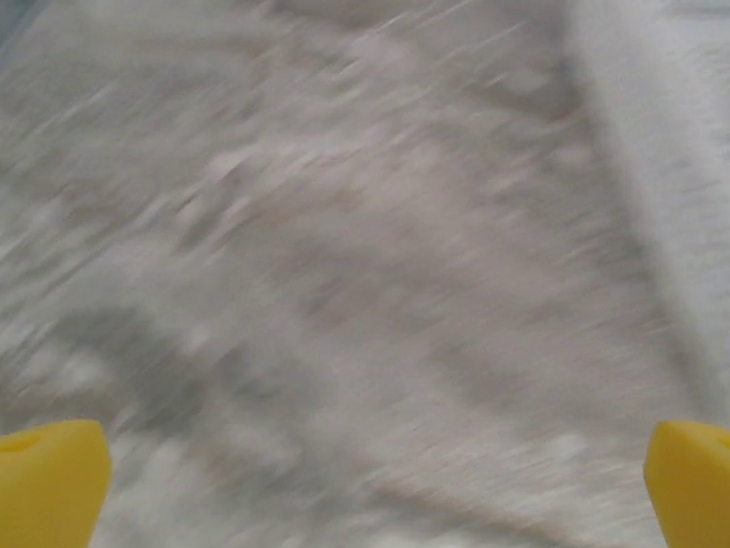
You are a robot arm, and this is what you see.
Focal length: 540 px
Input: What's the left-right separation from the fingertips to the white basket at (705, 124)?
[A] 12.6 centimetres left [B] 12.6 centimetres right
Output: [B]
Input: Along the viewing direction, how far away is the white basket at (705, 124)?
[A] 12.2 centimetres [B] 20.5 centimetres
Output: [B]
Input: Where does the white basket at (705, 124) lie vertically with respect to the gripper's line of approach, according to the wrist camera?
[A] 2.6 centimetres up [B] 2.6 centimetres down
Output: [A]
